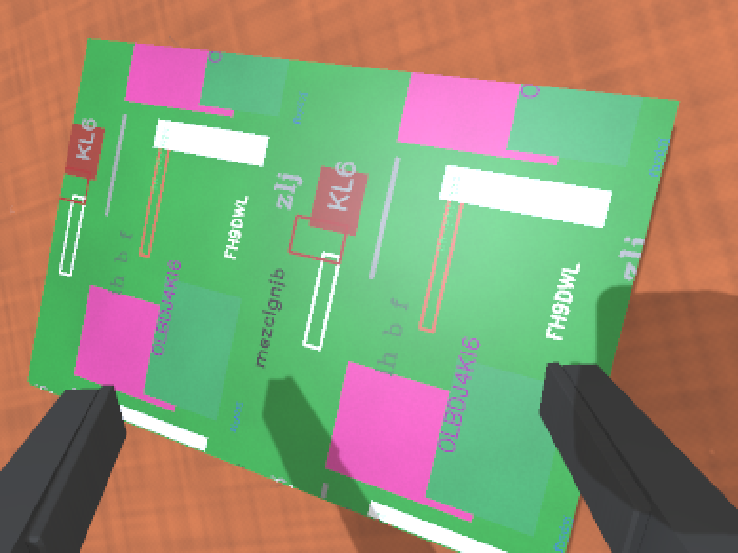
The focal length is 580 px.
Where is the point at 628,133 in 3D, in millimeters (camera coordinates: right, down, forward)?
(61, -34, 141)

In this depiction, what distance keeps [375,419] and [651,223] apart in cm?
8.9

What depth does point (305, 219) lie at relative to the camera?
0.540 feet

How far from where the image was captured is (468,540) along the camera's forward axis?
0.499 feet

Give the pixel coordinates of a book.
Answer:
[350,276]

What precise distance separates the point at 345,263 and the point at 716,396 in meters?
0.100

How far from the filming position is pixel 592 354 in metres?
0.144

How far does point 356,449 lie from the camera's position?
0.161 m

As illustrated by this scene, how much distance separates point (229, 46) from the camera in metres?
0.192

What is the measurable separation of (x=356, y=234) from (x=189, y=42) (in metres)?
0.099

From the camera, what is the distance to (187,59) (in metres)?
0.175

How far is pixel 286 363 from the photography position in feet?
0.546

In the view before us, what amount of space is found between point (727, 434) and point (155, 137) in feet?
0.592

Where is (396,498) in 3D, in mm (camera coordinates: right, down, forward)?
(7, 60, 158)

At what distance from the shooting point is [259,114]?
0.169 meters
